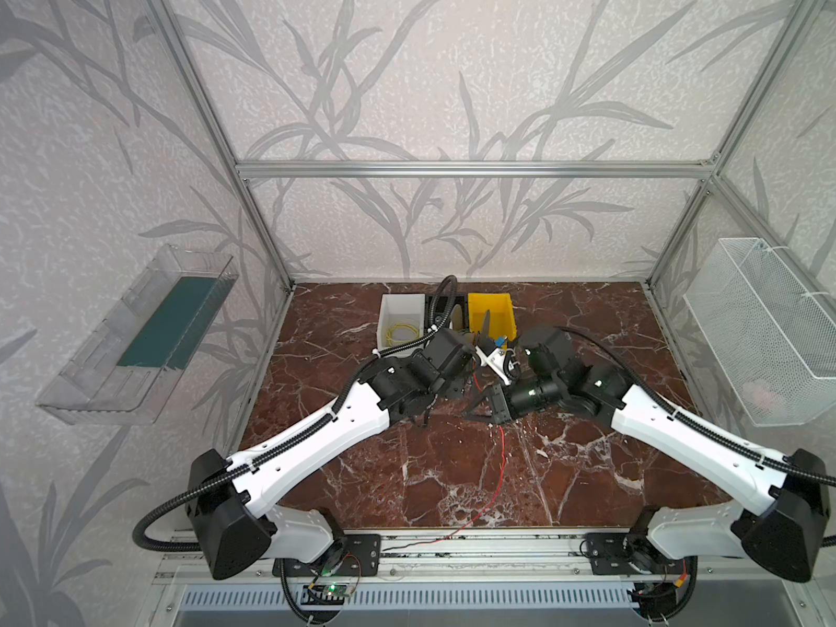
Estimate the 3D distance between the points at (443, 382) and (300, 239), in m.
0.80
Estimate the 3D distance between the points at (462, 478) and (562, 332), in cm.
46.1
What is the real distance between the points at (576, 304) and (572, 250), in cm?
17.0
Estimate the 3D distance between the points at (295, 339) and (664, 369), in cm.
102.3
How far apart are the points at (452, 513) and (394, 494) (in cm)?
13.2
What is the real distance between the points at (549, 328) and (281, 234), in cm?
89.2
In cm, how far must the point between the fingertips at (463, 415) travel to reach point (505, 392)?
10.4
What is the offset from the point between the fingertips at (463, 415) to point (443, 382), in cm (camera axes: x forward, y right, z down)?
-11.3, -3.1, -7.9
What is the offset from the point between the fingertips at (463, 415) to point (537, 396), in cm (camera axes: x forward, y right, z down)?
-7.4, 11.5, -4.9
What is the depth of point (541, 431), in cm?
91.9
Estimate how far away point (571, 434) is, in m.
0.92
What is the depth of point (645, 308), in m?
1.17
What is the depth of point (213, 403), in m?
0.91
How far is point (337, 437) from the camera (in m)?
0.46
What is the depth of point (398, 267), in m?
1.25
